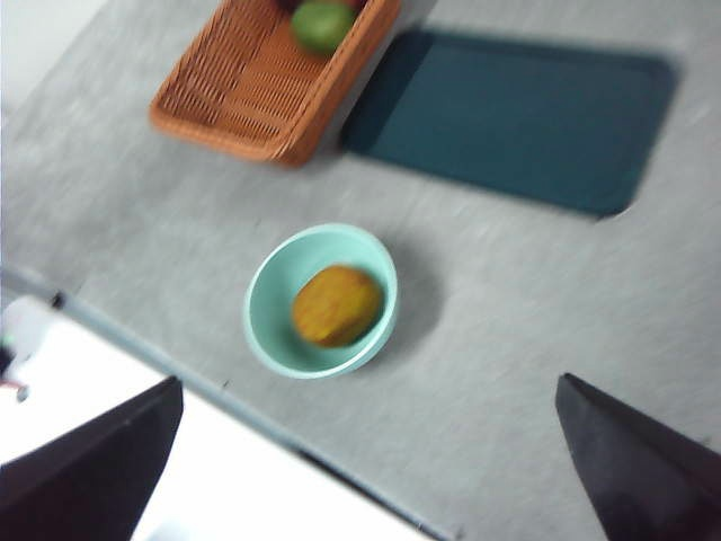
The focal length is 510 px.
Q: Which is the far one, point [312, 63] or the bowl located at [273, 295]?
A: Point [312, 63]
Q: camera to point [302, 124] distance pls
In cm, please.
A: 44.4 cm
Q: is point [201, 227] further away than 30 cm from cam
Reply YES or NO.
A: YES
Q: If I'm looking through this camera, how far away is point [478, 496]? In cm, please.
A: 33.7 cm
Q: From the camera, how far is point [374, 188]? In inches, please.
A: 18.3 in
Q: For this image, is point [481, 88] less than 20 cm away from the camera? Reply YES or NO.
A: NO
